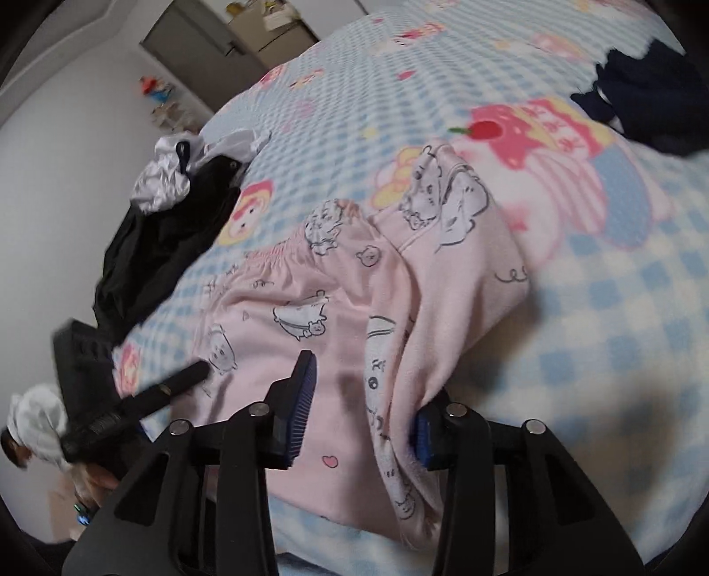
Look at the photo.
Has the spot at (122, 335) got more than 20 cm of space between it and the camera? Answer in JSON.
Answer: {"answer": true}
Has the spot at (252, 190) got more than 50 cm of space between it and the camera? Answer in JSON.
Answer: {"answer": false}
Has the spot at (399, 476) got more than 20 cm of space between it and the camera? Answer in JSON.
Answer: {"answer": false}
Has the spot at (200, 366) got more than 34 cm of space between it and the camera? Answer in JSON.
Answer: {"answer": false}
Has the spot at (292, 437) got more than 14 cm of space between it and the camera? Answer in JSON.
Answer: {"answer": false}
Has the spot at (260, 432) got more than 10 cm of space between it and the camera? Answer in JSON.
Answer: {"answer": false}
